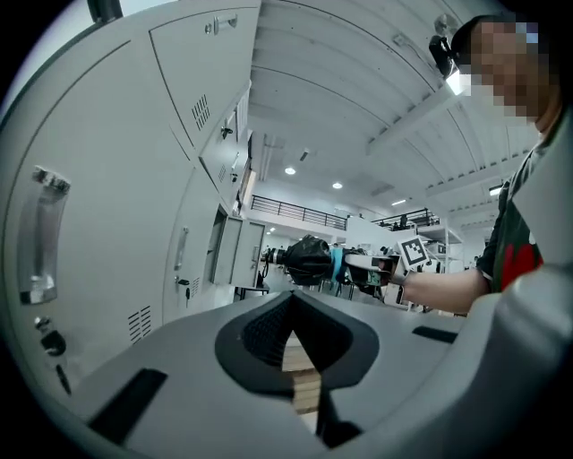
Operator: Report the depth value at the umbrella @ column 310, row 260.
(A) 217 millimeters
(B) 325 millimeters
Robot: (B) 325 millimeters
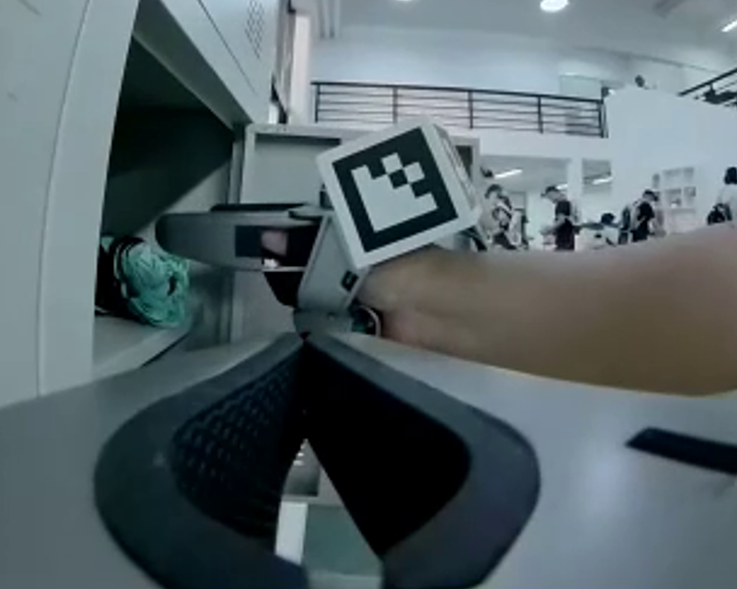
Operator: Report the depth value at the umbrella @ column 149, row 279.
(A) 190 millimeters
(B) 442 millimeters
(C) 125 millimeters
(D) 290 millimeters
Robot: (D) 290 millimeters
